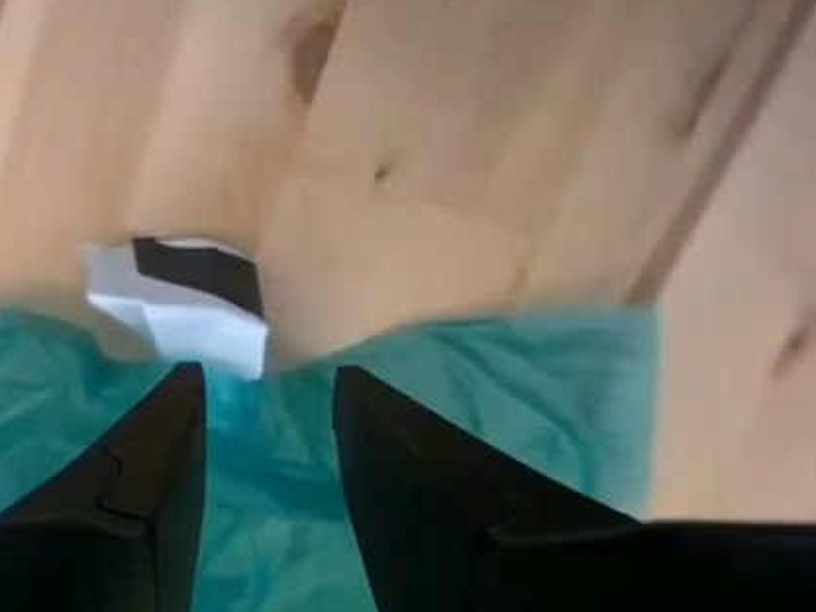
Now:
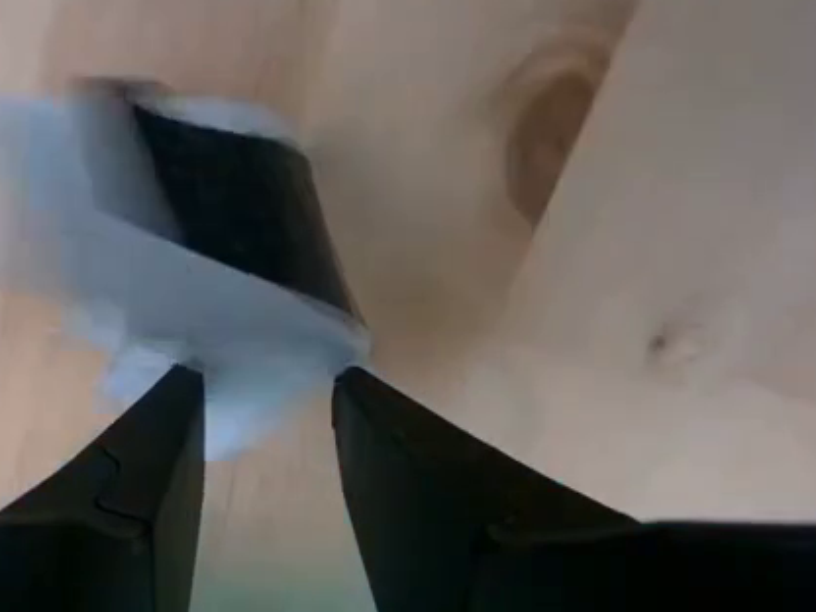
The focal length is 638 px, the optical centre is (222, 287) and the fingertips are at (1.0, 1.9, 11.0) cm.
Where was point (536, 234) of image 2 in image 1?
[309, 109]
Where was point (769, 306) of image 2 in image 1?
[437, 156]
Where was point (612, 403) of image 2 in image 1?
[357, 210]
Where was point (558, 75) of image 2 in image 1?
[318, 22]
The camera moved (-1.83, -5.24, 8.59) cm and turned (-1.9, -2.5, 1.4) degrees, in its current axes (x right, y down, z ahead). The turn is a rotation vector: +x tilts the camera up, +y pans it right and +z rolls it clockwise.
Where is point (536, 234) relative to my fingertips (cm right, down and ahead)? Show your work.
Same point in image 1: (309, 109)
Lens distortion: small
Without the rotation = (309, 109) rotated by (1.9, 2.5, -1.4) degrees = (334, 82)
Shift in x = 334 − 536 = -202 px
Pixels from centre = 334 − 222 = 112 px
Depth = (focal length × move right − pixels from centre × move ahead) ÷ shift = (638 × (-1.83) − 112 × 8.59) ÷ (-202) = (-1167.54 − 962.08) ÷ (-202) = -2129.62 ÷ (-202) = 10.5 cm
Right of the camera = (x − centre x) × depth ÷ focal length = (536 − 222) × 10.5 ÷ 638 = 5.2 cm
Down from the camera = (y − centre y) × depth ÷ focal length = (234 − 287) × 10.5 ÷ 638 = -0.9 cm
Offset = (right, down, depth) − fingertips = (5.2, -0.9, 10.5) − (1.0, 1.9, 11.0) = (4.2, -2.8, -0.5) cm
Between the fingers? no
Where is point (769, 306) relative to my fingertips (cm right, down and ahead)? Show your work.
Same point in image 1: (437, 156)
Lens distortion: small
Without the rotation = (437, 156) rotated by (1.9, 2.5, -1.4) degrees = (467, 126)
Shift in x = 467 − 769 = -302 px
Pixels from centre = 467 − 222 = 245 px
Depth = (focal length × move right − pixels from centre × move ahead) ÷ shift = (638 × (-1.83) − 245 × 8.59) ÷ (-302) = (-1167.54 − 2104.55) ÷ (-302) = -3272.09 ÷ (-302) = 10.8 cm
Right of the camera = (x − centre x) × depth ÷ focal length = (769 − 222) × 10.8 ÷ 638 = 9.3 cm
Down from the camera = (y − centre y) × depth ÷ focal length = (306 − 287) × 10.8 ÷ 638 = 0.3 cm
Offset = (right, down, depth) − fingertips = (9.3, 0.3, 10.8) − (1.0, 1.9, 11.0) = (8.3, -1.6, -0.2) cm
Between the fingers? no
